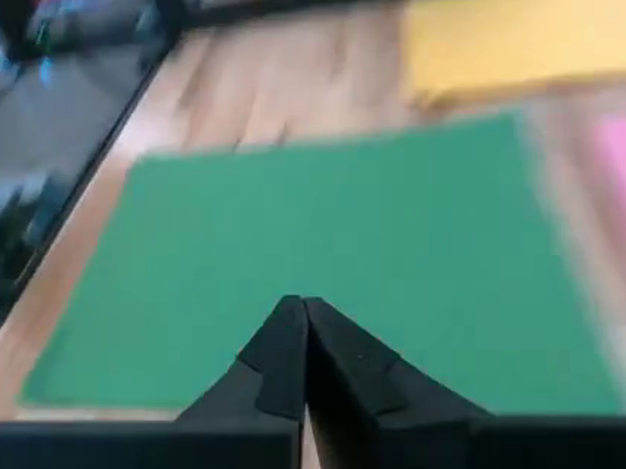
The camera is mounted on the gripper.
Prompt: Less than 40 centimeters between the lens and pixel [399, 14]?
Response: nope

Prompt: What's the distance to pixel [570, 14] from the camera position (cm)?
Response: It's about 52.1 centimeters away.

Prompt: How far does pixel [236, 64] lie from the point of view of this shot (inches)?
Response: Pixel [236, 64] sits about 22.7 inches away.

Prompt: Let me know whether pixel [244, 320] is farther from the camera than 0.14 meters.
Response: yep

